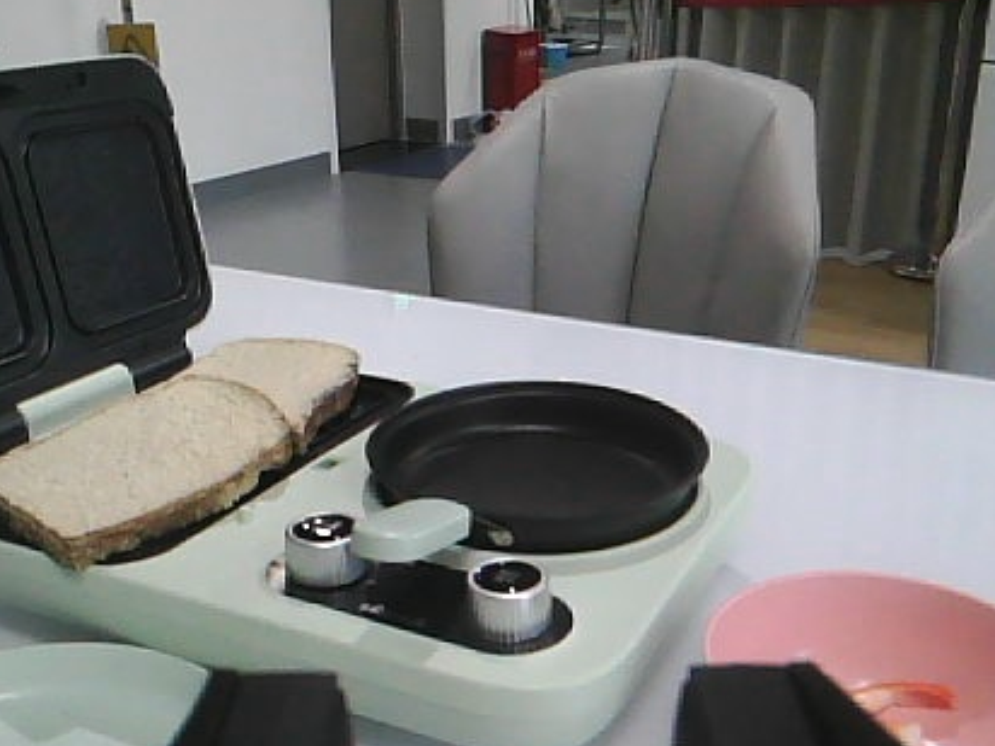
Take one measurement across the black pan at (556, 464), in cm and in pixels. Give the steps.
Actual size: about 15.5 cm
Edge pixels: (370, 467), (701, 467)
Size in the image = 701 - 370 = 331 px
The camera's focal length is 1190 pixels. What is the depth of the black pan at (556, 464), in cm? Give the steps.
Depth = focal length * actual size / size in the image = 1190 * 15.5 / 331 = 55.7 cm
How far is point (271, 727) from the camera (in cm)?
10.4
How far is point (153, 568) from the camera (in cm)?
50.2
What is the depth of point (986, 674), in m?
0.464
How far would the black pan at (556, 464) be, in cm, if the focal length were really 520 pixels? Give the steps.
Depth = focal length * actual size / size in the image = 520 * 15.5 / 331 = 24.4 cm
